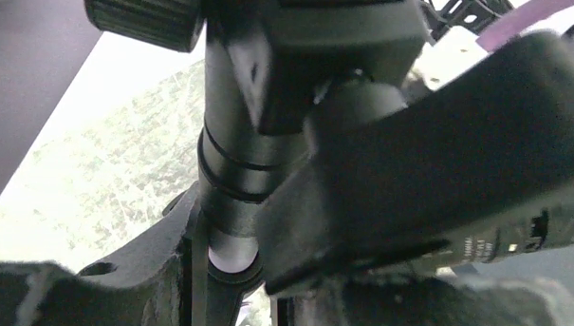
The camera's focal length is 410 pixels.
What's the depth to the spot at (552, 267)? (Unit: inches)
The camera is 18.7in from the spot at (552, 267).
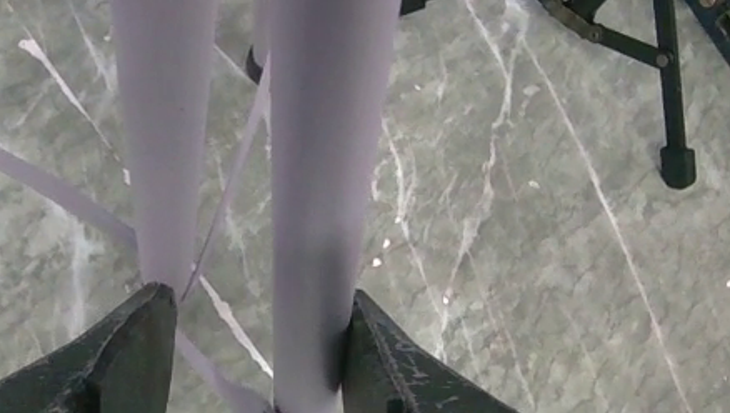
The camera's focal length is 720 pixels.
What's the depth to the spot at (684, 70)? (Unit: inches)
The camera is 16.6in from the spot at (684, 70).
